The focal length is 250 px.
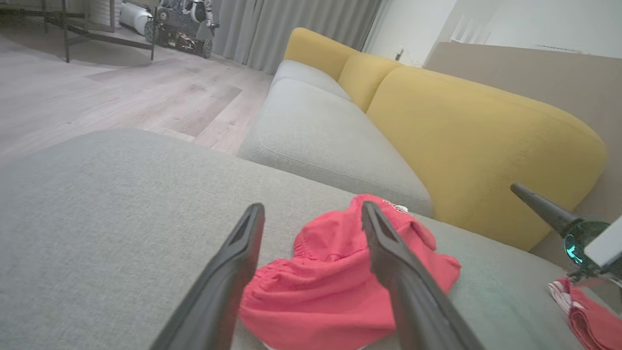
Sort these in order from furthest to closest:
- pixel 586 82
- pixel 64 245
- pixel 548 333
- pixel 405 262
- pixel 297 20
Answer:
pixel 297 20
pixel 586 82
pixel 548 333
pixel 64 245
pixel 405 262

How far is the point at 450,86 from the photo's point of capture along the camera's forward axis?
3.058 ft

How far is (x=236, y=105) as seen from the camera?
186.7cm

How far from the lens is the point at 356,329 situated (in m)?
0.184

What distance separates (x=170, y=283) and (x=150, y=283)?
0.015 metres

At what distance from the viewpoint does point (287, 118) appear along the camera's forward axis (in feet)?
2.502

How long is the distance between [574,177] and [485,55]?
88.5 centimetres

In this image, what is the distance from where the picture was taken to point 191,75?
2101 mm

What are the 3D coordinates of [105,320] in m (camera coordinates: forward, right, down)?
(0.159, -0.142, 0.100)

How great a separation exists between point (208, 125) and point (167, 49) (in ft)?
6.065

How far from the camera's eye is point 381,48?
2668 millimetres

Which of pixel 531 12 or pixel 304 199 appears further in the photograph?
pixel 531 12

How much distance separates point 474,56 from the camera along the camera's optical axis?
51.21 inches

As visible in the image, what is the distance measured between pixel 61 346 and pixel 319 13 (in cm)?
380.8

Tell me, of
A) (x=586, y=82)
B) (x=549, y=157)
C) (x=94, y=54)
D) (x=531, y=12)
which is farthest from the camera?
(x=94, y=54)

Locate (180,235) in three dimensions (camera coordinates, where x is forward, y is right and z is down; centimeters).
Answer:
(24.0, -12.8, 6.0)

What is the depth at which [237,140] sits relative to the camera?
1.358 meters

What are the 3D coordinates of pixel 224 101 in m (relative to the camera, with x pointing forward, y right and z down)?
(1.821, -0.628, -0.531)

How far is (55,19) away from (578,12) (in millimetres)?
3362

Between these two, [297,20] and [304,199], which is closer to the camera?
[304,199]

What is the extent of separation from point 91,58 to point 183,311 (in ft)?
7.328

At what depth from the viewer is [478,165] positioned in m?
0.663

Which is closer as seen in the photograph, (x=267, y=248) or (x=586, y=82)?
(x=267, y=248)
